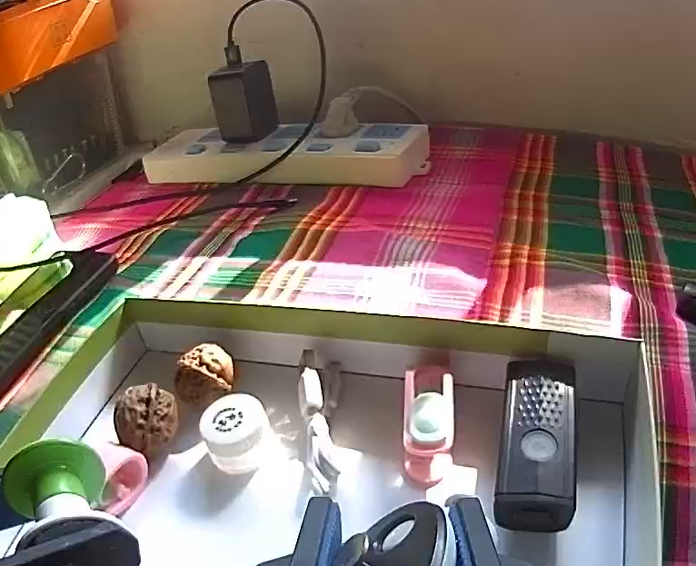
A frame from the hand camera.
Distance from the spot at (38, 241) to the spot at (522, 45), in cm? Approx. 42.8 centimeters.
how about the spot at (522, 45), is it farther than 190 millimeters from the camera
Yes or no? Yes.
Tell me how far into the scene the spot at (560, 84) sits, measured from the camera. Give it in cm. Approx. 45.8 centimeters.
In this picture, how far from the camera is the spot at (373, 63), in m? Approx. 0.512 meters.
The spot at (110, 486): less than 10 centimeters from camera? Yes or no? No.
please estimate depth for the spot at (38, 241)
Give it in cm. Approx. 37.8 centimeters.
